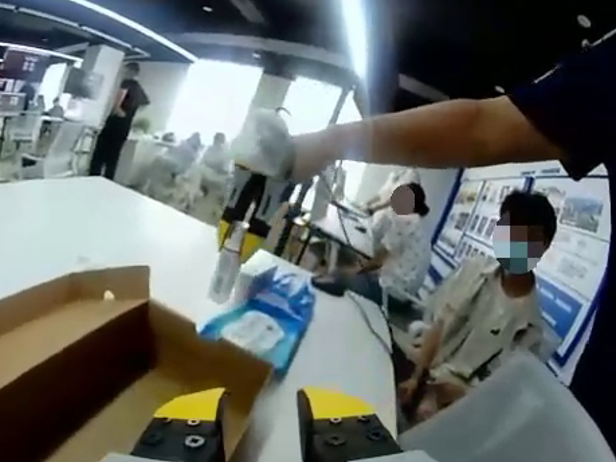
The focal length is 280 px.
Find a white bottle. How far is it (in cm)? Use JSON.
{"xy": [227, 267], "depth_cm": 39.7}
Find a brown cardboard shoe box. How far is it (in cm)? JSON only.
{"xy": [46, 380], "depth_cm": 15.9}
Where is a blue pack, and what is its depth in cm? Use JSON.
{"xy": [266, 327], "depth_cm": 42.6}
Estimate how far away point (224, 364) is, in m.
0.27
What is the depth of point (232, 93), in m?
4.40
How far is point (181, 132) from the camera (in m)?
4.48
